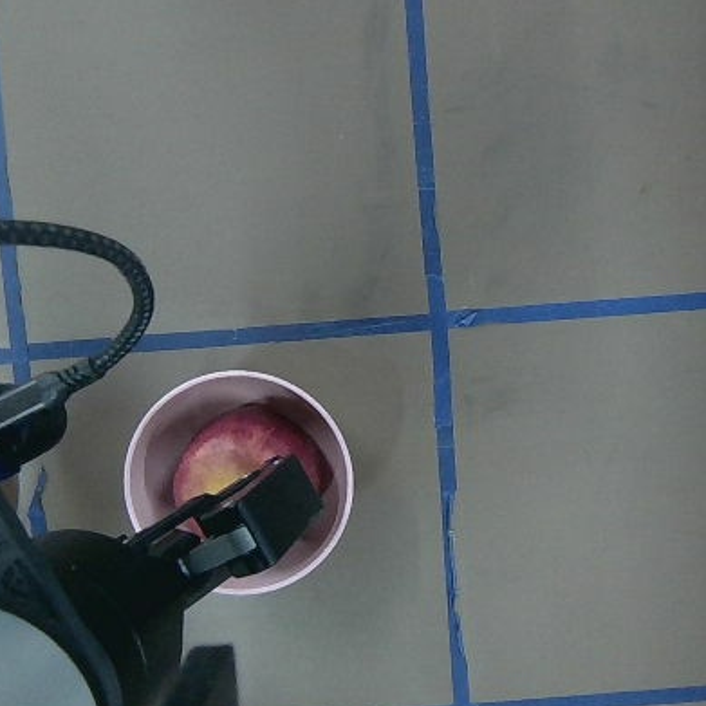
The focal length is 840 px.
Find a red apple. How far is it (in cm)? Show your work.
Pixel: (250, 436)
Opposite edges: (181, 457), (314, 446)
Apparent size = √((314 − 181)² + (457 − 446)²) = 133 px
Actual size ≈ 7.1 cm
Depth = focal length × actual size ÷ apparent size = 840 × 7.1 ÷ 133 = 44.8 cm
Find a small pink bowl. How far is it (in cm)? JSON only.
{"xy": [174, 419], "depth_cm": 46.1}
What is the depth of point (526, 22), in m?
0.471
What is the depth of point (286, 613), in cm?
50.5
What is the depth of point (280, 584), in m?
0.445
